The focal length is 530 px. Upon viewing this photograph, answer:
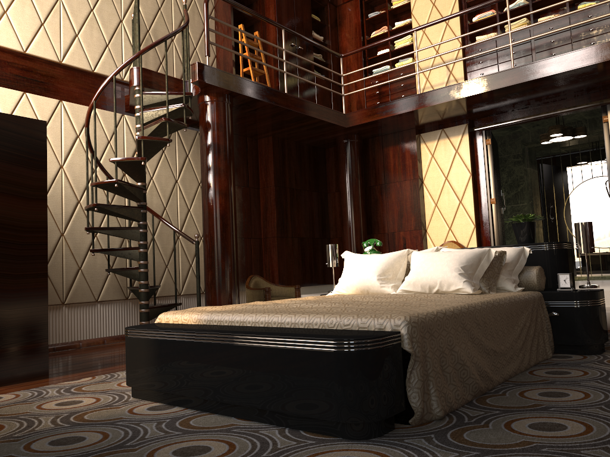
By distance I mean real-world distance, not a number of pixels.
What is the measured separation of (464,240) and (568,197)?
2.12 meters

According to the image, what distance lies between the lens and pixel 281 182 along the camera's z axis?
638cm

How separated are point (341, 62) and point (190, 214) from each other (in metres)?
2.54

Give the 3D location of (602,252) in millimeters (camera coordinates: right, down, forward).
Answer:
(3822, 302, 6785)

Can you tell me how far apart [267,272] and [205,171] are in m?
1.92

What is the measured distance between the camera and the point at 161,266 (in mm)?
5231

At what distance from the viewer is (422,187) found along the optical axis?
20.7 feet

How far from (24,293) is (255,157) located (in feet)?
12.2

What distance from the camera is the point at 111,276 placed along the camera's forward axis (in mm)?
4810

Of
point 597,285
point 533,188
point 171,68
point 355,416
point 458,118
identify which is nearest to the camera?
point 355,416

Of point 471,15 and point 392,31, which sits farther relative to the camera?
point 392,31

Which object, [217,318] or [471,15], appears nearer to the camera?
[217,318]

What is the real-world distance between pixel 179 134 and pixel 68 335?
7.54 ft

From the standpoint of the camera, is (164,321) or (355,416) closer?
(355,416)

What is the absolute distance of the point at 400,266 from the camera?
3285mm

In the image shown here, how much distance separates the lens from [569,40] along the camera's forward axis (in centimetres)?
540

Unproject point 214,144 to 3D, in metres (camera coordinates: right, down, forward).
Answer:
(-0.81, -0.76, 4.73)

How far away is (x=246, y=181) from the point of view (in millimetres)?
6270

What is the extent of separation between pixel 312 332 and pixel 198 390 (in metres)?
0.57

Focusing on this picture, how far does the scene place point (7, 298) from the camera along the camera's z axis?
9.78 feet

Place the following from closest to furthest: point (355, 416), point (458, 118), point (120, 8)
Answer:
point (355, 416), point (120, 8), point (458, 118)

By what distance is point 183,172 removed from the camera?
5556 mm

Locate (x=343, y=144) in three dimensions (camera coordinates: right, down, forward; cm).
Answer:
(47, -104, 649)
